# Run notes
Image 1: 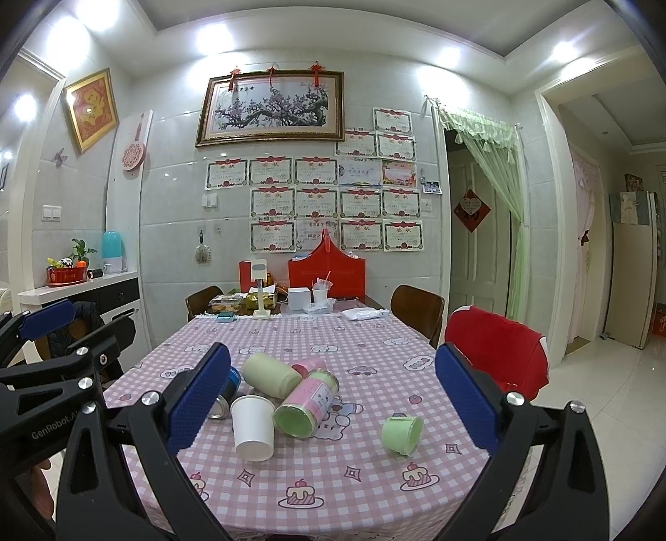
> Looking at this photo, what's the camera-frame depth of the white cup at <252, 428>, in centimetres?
Approximately 29.6 cm.
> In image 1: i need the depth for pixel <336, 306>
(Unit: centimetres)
Approximately 118.8 cm.
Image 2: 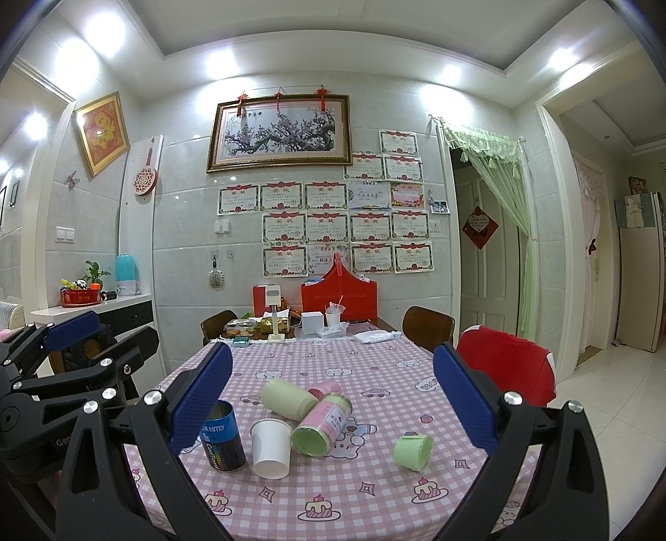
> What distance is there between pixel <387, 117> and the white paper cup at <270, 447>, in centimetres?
Approximately 194.3 cm.
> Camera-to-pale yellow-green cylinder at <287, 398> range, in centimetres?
Approximately 46.1 cm.
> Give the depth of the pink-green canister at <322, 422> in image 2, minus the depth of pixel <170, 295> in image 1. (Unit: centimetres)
-108.9 cm.
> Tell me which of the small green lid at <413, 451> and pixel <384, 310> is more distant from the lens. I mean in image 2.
Pixel <384, 310>.
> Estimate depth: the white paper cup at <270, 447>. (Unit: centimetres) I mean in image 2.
Approximately 30.8 cm.
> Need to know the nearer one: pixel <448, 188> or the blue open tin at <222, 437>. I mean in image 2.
The blue open tin at <222, 437>.
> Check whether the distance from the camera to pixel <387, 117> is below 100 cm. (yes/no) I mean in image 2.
No.
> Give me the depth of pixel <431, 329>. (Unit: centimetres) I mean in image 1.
Approximately 92.7 cm.
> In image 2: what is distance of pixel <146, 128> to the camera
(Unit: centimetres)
Approximately 143.3 cm.
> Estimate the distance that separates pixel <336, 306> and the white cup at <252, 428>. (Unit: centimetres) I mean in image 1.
Approximately 90.3 cm.
